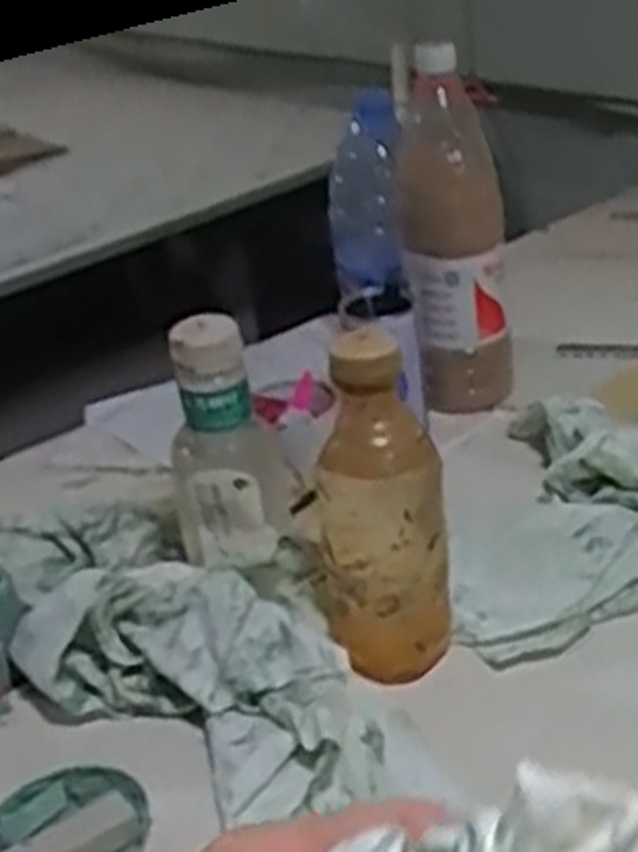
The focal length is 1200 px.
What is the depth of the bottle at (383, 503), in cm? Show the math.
Opposite edges: (369, 324), (394, 684)
Actual span ≈ 21.0 cm
Apparent span = √((394 - 369)² + (684 - 324)²) = 361 px
Depth = focal length · actual span / apparent span = 1200 · 21.0 / 361 = 69.8 cm
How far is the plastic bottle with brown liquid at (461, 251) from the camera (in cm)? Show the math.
Opposite edges: (423, 42), (480, 412)
Actual span ≈ 31.1 cm
Apparent span = √((480 - 423)² + (412 - 42)²) = 374 px
Depth = focal length · actual span / apparent span = 1200 · 31.1 / 374 = 99.8 cm
